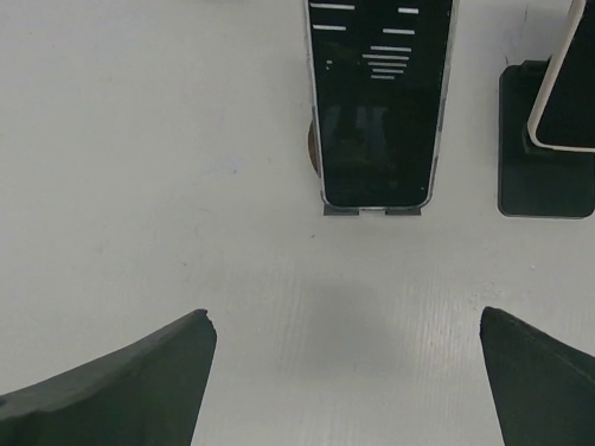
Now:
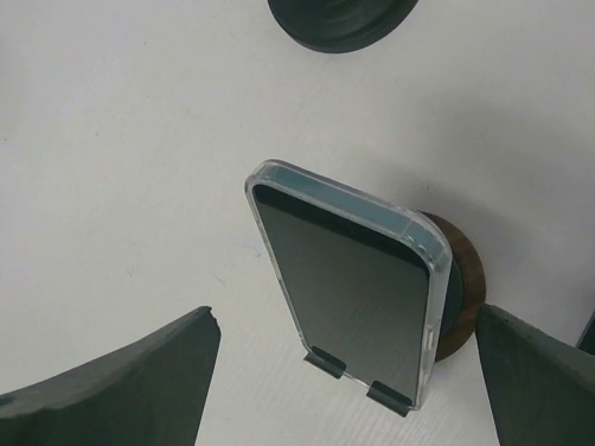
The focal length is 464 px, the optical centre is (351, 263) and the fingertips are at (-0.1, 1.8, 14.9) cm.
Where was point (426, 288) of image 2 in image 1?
[448, 23]
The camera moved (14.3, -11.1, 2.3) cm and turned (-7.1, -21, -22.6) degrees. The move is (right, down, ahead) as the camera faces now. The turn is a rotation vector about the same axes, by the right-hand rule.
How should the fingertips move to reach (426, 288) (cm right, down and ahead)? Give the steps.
Same point in image 1: (448, 23)
Lens distortion: small
Without the rotation = (448, 23) rotated by (7.1, 21, 22.6) degrees = (798, -4)
Shift in x = 798 - 426 = 372 px
Pixels from centre = 798 - 351 = 447 px
Depth = (focal length * move right - pixels from centre * move ahead) / shift = (464 * 14.3 - 447 * 2.3) / 372 = (6635.2 - 1028.1) / 372 = 5607.1 / 372 = 15.1 cm
Right of the camera = (x - centre x) * depth / focal length = (426 - 351) * 15.1 / 464 = 2.4 cm
Down from the camera = (y - centre y) * depth / focal length = (288 - 263) * 15.1 / 464 = 0.8 cm
From the fingertips = (right, down, depth) - fingertips = (2.4, 0.8, 15.1) - (-0.1, 1.8, 14.9) = (2.5, -1.0, 0.2) cm
Would closing now pinch that exact spot? maybe
